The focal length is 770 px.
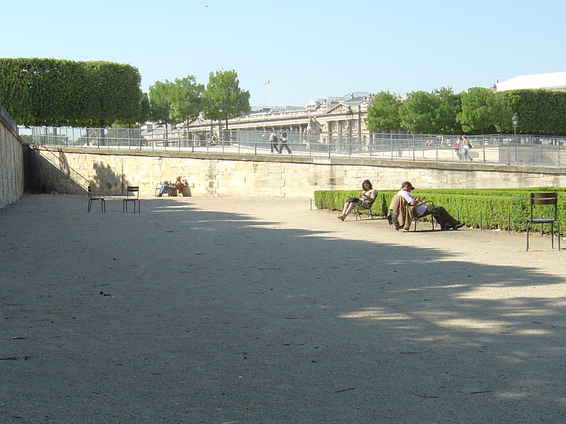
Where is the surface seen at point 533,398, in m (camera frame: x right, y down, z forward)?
(1.39, 1.04, 4.41)

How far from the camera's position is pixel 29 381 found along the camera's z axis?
465 cm

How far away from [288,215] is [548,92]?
1977 inches

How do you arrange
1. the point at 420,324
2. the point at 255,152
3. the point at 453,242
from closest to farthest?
the point at 420,324
the point at 453,242
the point at 255,152

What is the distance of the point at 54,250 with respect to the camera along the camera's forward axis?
1247cm

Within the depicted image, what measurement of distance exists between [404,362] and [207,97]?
243 ft

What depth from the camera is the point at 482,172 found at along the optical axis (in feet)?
105

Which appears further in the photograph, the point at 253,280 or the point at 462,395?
the point at 253,280

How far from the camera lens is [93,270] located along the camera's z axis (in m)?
10.0

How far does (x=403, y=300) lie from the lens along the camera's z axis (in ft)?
25.3

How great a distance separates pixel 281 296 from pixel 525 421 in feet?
13.6

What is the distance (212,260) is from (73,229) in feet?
23.1

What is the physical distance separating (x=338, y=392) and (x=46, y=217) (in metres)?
18.3

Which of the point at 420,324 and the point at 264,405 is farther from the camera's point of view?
the point at 420,324

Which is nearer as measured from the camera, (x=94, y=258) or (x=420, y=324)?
(x=420, y=324)

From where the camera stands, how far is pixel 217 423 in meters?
3.92

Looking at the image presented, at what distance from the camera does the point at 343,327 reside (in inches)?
252

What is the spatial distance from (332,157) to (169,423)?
31.5m

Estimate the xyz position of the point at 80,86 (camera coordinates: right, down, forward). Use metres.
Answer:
(-13.71, -8.55, 51.63)

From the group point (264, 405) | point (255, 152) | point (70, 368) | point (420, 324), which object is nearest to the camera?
point (264, 405)

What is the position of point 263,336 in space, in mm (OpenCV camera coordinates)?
(-154, 976, 6051)

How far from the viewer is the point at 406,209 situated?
16.1 m

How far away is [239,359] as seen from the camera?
17.3 ft
